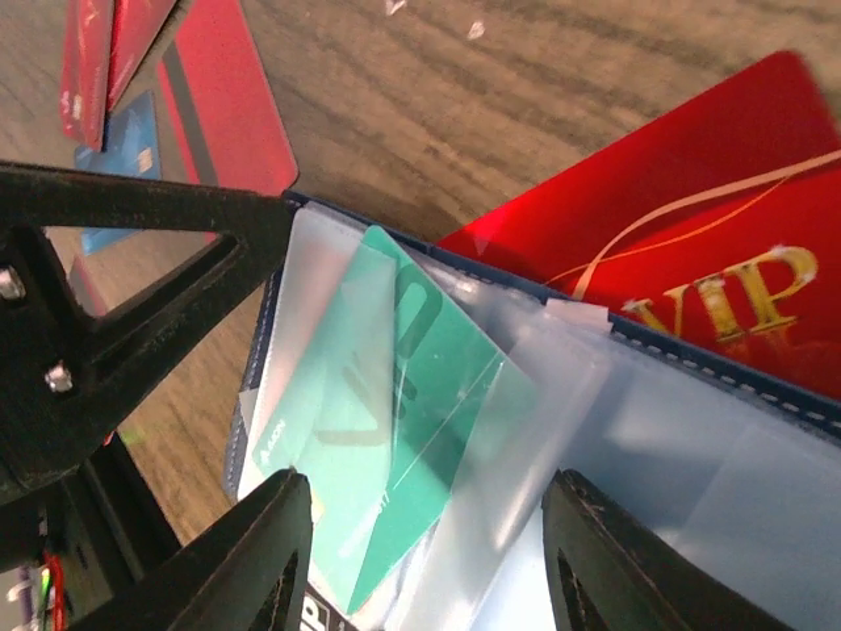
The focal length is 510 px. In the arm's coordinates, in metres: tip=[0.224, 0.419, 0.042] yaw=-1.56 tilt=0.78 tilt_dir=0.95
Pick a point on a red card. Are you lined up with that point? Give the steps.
Red card: at (693, 226)
Where the gripper would land if lowered vertically: (462, 483)
Offset right in the image ≈ 0.040 m
Offset up in the image ≈ 0.050 m
Image right, in the arm's axes = (cos(yaw), sin(yaw)) = (cos(-1.56), sin(-1.56)) = (0.011, -1.000)
Image up, in the arm's axes = (-sin(yaw), cos(yaw)) = (1.000, 0.011)
Move = offset right * image right + offset up * image up = 0.040 * (0.011, -1.000) + 0.050 * (1.000, 0.011) = (0.050, -0.039) m
Goal = tip + move = (0.224, 0.419) + (0.050, -0.039) = (0.274, 0.380) m
Distance to move = sqrt(0.050^2 + (-0.039)^2) = 0.063 m
Lined up (within 0.02 m)? 0.063 >= 0.02, so no
